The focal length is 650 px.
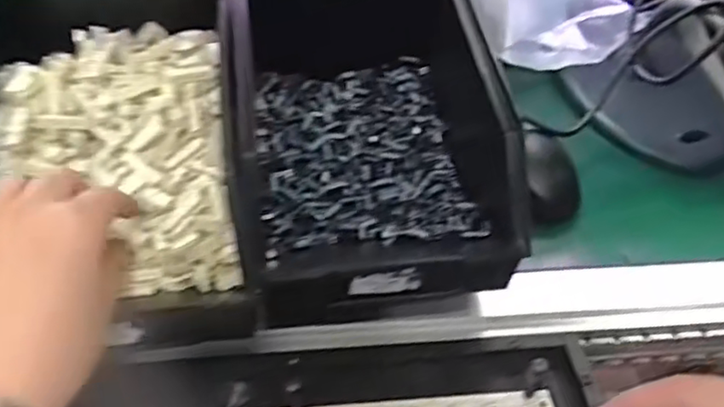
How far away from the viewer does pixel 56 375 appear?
0.799ft

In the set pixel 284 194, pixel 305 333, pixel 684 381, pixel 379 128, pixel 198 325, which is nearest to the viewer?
pixel 684 381

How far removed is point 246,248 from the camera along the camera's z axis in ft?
1.068

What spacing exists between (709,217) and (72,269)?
42.5 centimetres

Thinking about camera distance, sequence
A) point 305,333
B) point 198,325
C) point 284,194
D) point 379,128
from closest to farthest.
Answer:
point 198,325 → point 305,333 → point 284,194 → point 379,128

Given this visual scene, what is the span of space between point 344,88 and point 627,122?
0.741 ft

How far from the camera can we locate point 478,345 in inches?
15.30

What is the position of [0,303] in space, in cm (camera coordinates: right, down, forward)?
(-13.3, 3.7, 23.7)

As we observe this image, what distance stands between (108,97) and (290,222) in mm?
136

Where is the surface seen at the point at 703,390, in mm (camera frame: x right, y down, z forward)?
(123, 68, 236)

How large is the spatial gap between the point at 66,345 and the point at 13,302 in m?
0.026

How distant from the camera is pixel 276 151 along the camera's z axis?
0.458m

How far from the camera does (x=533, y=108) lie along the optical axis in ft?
1.757

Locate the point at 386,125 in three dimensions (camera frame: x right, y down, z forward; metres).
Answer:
(0.018, -0.058, 0.482)

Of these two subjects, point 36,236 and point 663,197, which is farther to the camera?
point 663,197

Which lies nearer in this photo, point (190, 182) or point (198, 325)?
point (198, 325)

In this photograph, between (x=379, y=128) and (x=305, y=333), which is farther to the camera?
(x=379, y=128)

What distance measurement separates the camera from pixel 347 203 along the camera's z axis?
17.34 inches

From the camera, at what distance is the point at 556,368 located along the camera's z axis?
1.237 feet

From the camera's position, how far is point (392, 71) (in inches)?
19.87

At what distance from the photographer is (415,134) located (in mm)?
468

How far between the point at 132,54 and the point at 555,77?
0.337 metres

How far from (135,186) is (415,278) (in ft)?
0.557
